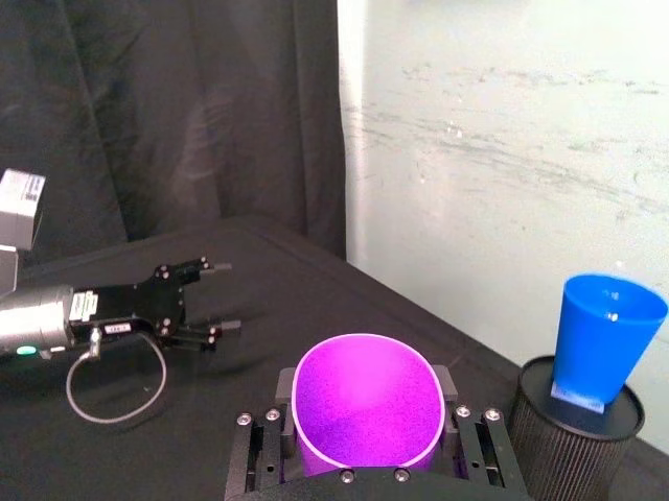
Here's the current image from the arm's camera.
Along the camera's viewing axis, the spot at (x=122, y=171) is 29.4 inches out.
Along the camera's viewing axis, the spot at (x=238, y=213) is 35.6 inches out.
Along the camera's viewing axis, the spot at (x=549, y=285) is 27.6 inches out.
